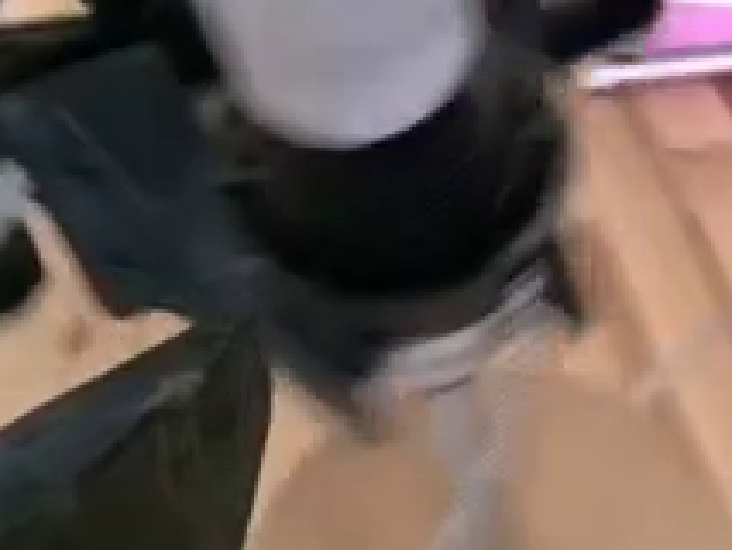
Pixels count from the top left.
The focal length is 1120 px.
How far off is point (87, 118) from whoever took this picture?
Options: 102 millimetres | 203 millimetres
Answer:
203 millimetres
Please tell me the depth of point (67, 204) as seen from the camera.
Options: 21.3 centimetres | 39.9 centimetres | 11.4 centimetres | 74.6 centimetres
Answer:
21.3 centimetres
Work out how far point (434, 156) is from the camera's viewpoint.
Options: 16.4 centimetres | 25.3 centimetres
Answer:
16.4 centimetres
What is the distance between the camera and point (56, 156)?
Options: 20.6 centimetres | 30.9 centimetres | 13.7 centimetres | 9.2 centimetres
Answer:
20.6 centimetres
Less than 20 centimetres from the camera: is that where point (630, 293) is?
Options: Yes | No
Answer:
No
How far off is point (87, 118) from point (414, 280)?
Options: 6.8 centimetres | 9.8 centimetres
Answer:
6.8 centimetres
